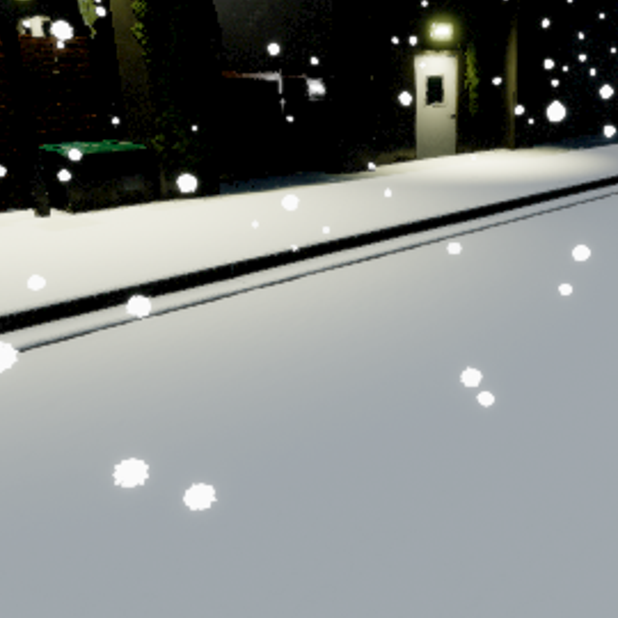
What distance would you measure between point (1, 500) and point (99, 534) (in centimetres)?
84

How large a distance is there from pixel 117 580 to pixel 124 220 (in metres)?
8.43

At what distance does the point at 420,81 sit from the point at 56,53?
7.75 m

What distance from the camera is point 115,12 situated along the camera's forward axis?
13022mm

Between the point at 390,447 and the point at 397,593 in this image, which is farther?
the point at 390,447

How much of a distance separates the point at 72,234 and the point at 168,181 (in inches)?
103

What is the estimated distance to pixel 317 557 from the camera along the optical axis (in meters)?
4.08

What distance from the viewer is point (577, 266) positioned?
29.9 ft

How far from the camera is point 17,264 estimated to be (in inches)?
380

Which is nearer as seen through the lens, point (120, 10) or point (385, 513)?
point (385, 513)

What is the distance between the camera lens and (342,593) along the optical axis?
3765mm

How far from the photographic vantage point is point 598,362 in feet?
20.2

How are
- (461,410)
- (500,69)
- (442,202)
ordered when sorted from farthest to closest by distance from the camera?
(500,69) → (442,202) → (461,410)

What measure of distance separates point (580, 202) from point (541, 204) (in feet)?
3.08

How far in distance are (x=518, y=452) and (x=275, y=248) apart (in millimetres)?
5361

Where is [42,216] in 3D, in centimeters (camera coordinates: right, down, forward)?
(-390, -142, 1242)

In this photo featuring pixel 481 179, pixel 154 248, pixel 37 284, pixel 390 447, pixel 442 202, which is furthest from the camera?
pixel 481 179

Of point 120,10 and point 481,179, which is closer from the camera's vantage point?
point 120,10

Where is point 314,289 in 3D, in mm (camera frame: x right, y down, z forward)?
(138, -226, 8846)

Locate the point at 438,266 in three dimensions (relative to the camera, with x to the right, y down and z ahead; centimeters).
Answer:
(174, -55, 950)

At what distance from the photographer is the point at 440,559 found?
154 inches

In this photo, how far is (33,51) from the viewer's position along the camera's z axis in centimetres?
1323

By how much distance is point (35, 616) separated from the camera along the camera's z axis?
155 inches
